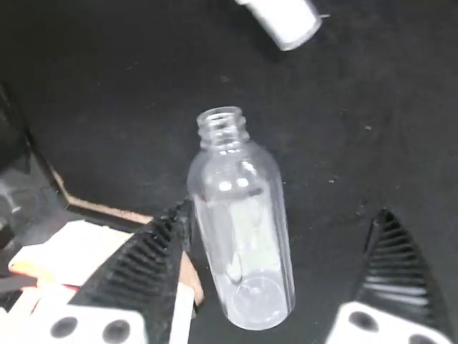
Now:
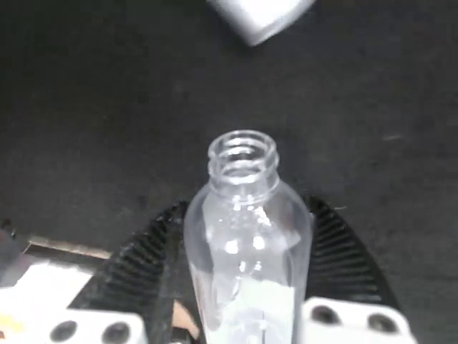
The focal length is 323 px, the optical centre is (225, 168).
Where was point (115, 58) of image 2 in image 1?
[178, 56]
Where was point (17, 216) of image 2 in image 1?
[70, 181]
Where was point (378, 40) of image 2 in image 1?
[358, 57]
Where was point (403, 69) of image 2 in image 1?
[374, 78]
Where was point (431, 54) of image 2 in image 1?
[391, 69]
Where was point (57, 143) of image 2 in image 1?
[120, 119]
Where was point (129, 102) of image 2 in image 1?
[182, 89]
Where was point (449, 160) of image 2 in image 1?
[404, 145]
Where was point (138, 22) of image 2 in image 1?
[199, 33]
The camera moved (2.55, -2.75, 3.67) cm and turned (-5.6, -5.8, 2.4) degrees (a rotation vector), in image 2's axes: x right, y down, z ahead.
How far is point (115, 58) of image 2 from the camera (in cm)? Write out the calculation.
In image 1: (178, 56)
Lens distortion: small
Corrected for the turn = (178, 56) rotated by (5.6, 5.8, -2.4) degrees = (204, 22)
Parallax in x = 204 − 115 = 89 px
Pixels from centre = 204 − 225 = -21 px
Depth = (focal length × move right − pixels from centre × move ahead) / parallax = (323 × 2.55 − (-21) × 3.67) / 89 = (823.65 − (-77.07)) / 89 = 900.72 / 89 = 10.1 cm
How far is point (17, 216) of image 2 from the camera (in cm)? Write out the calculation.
In image 1: (70, 181)
Lens distortion: small
Corrected for the turn = (70, 181) rotated by (5.6, 5.8, -2.4) degrees = (109, 155)
Parallax in x = 109 − 17 = 92 px
Pixels from centre = 109 − 225 = -116 px
Depth = (focal length × move right − pixels from centre × move ahead) / parallax = (323 × 2.55 − (-116) × 3.67) / 92 = (823.65 − (-425.72)) / 92 = 1249.37 / 92 = 13.6 cm
